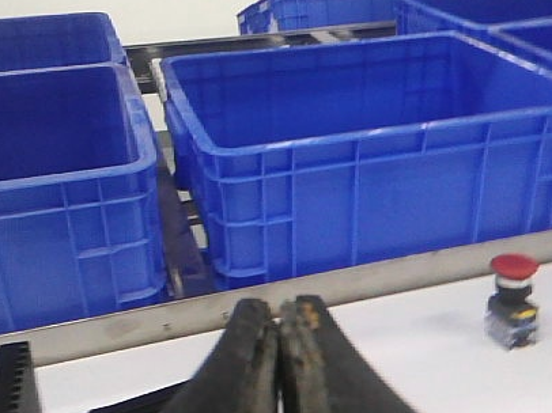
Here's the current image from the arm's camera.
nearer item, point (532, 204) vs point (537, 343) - Point (537, 343)
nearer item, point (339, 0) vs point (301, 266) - Point (301, 266)
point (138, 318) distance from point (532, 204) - 43 centimeters
